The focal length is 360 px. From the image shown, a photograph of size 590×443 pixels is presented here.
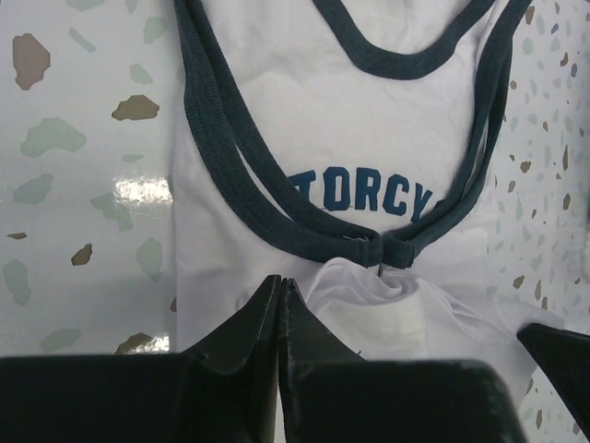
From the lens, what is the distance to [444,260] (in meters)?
0.270

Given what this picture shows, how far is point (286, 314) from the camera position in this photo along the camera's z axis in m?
0.100

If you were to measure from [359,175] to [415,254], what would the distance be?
2.43 inches

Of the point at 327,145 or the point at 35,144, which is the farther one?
the point at 327,145

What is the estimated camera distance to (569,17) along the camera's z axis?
13.94 inches

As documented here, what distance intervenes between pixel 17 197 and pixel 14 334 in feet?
0.177

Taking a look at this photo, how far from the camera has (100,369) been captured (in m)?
0.032

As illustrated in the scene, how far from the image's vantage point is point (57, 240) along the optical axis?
0.476 feet

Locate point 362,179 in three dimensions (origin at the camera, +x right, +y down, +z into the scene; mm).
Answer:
(38, -28, 223)

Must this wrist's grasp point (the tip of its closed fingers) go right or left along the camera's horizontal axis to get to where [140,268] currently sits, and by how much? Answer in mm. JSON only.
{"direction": "left", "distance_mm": 64}

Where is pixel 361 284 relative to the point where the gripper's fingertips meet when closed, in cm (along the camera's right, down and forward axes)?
(4.1, 0.8, 4.3)

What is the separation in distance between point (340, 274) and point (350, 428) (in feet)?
0.531

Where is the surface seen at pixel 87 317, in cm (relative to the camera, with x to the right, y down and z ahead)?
(-9.1, 4.0, 15.2)

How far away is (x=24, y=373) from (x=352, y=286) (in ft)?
0.546

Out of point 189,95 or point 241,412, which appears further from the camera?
point 189,95

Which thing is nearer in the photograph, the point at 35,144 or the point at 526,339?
the point at 35,144

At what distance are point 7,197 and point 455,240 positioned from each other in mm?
269

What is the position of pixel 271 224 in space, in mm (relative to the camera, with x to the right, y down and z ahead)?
(-15, 0, 179)

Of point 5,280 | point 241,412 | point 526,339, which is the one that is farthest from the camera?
point 526,339

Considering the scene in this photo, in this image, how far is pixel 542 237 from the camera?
351mm

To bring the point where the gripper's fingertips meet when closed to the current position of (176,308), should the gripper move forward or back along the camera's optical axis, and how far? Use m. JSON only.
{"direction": "forward", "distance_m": 0.019}

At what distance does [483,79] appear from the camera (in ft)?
0.887

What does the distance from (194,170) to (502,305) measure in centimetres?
20.5

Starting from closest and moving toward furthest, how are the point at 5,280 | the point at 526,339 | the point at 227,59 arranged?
1. the point at 5,280
2. the point at 227,59
3. the point at 526,339

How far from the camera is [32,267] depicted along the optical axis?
0.141m

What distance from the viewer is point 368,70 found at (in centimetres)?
22.2

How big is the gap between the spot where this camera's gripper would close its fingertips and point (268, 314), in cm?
4.8
